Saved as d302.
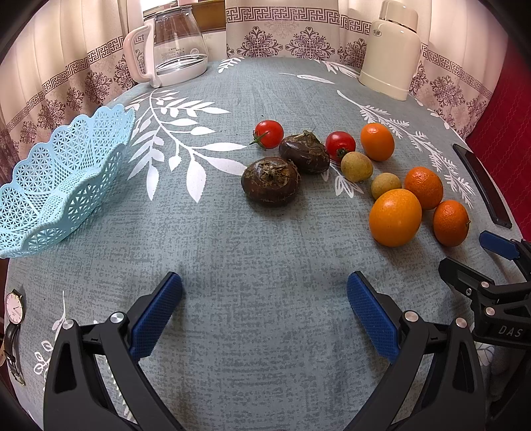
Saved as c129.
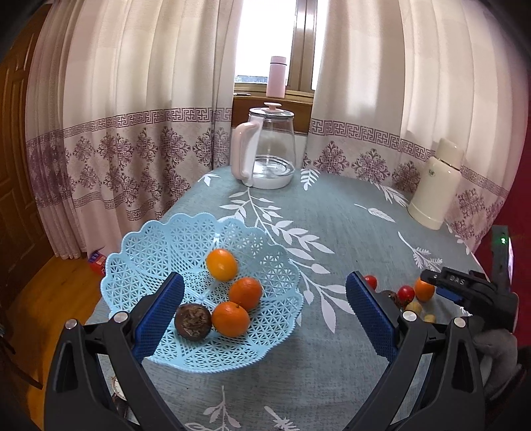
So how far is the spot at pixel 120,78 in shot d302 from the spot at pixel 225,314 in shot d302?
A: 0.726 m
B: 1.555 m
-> A
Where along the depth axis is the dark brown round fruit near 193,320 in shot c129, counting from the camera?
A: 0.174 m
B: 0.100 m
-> A
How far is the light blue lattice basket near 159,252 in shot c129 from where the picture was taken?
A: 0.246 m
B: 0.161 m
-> A
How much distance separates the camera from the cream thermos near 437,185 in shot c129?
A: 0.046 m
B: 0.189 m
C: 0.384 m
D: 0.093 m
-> C
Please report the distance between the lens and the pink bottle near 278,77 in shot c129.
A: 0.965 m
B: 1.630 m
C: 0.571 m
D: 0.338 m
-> C
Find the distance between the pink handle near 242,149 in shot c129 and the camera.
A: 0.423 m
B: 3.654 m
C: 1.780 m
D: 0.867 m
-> A
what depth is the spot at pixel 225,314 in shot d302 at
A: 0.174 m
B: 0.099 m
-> B
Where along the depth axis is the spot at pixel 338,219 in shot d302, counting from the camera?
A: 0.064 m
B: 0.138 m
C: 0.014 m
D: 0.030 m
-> B
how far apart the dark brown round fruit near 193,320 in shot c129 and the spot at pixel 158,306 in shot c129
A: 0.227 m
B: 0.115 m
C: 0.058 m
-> B
